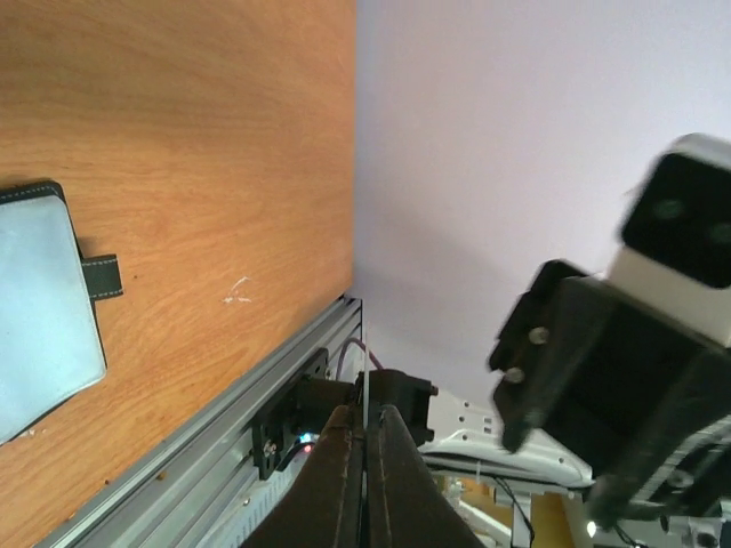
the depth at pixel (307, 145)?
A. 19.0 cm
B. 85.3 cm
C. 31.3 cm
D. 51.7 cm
D
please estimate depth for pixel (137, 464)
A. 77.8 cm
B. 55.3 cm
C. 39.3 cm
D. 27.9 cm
D
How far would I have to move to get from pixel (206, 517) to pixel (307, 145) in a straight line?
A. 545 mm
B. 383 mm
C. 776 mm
B
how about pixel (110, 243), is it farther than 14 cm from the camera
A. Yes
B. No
A
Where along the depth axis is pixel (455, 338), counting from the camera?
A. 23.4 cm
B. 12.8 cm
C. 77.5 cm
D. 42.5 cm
C
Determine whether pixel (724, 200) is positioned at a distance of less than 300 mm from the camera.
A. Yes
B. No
A
